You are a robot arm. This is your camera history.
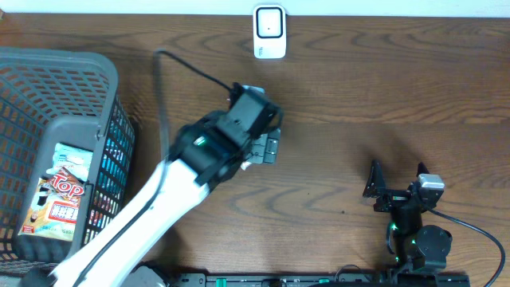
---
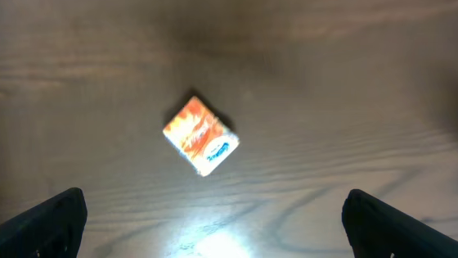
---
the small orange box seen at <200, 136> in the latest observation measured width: 7.1 cm
